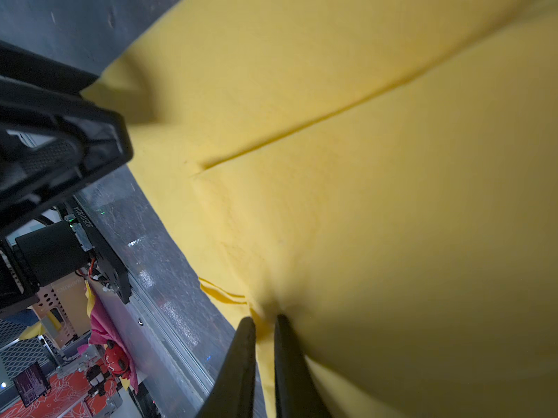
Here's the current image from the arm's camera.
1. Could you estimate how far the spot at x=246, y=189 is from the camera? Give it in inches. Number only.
2.8
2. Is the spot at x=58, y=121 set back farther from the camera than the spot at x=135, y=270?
no
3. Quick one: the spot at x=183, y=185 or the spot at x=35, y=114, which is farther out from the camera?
spot at x=183, y=185
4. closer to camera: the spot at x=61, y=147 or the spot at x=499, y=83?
spot at x=499, y=83
